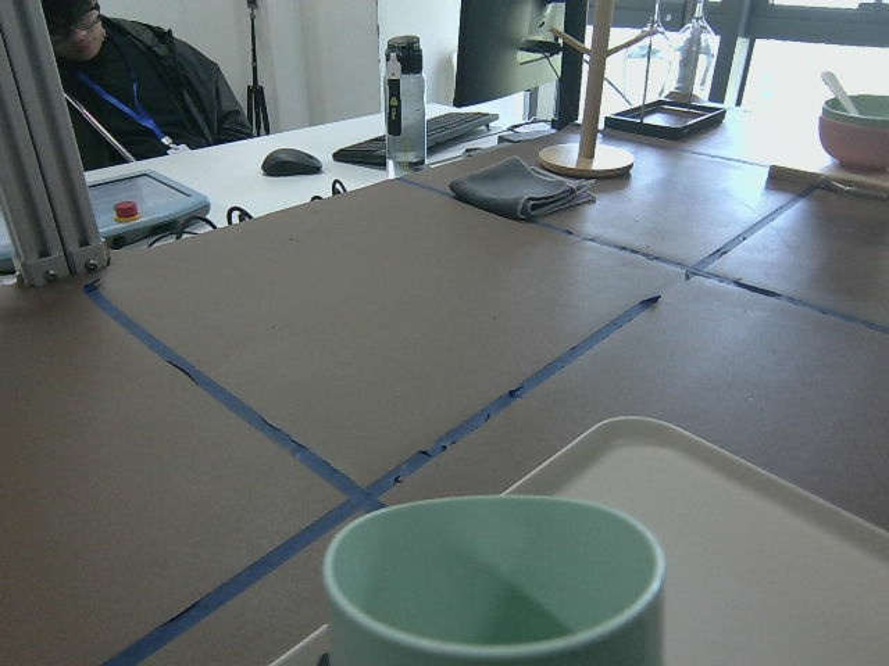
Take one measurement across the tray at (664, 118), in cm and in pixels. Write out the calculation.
Physical size ≈ 18.6 cm
Opposite edges: (612, 114), (717, 124)
Size in pixels = √((717 − 612)² + (124 − 114)²) = 105 px
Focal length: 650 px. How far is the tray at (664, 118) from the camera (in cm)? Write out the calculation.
Distance = focal length × physical size / size in pixels = 650 × 18.6 / 105 = 115.1 cm
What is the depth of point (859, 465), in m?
0.358
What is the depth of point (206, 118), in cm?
155.5
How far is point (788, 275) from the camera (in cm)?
57.4
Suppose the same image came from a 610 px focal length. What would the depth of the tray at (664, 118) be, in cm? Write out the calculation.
Distance = focal length × physical size / size in pixels = 610 × 18.6 / 105 = 108.1 cm
